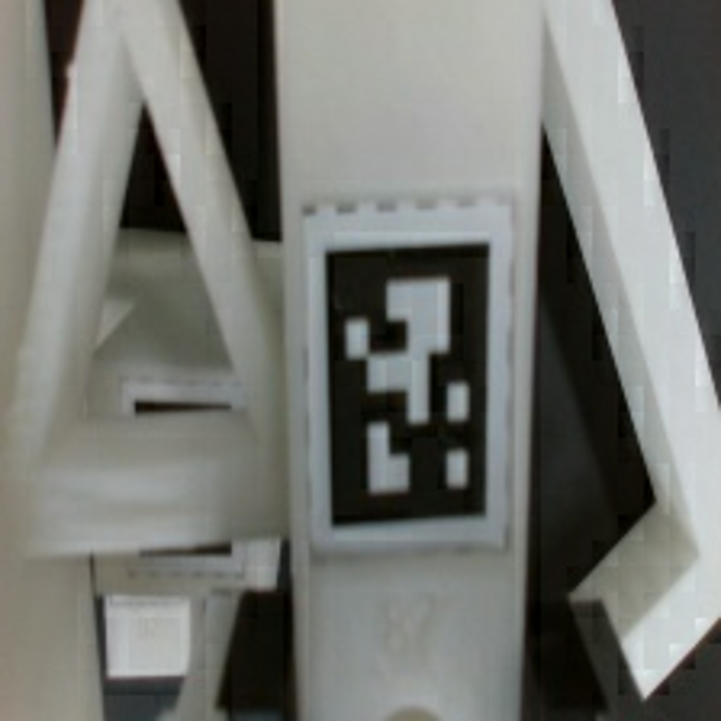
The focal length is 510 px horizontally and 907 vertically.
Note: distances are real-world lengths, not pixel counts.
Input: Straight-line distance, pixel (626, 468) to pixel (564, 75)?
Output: 4 inches
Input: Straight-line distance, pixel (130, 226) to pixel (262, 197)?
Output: 2 inches
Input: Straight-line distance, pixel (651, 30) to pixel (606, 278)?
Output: 2 inches
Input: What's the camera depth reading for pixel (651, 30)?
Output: 8 inches
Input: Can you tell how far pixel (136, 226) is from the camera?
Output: 8 inches
